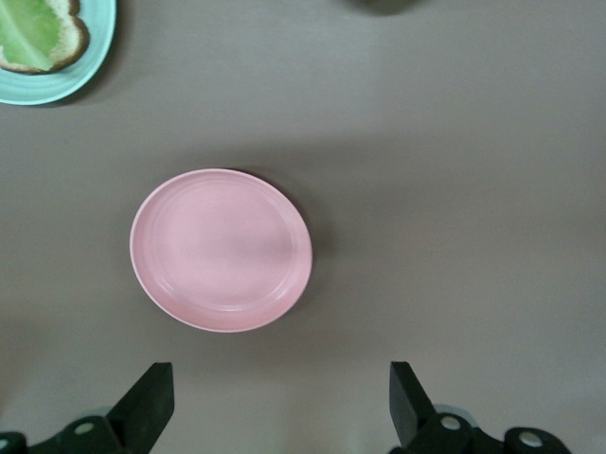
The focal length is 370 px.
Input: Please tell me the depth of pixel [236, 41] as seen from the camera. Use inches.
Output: 13.7 inches
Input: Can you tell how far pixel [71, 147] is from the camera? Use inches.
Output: 14.8 inches
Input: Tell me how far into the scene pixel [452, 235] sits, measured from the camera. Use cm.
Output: 42.8 centimetres
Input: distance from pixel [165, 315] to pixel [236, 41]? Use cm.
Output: 32.4 centimetres
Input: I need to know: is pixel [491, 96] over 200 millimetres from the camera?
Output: Yes
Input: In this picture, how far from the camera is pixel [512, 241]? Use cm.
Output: 43.5 centimetres
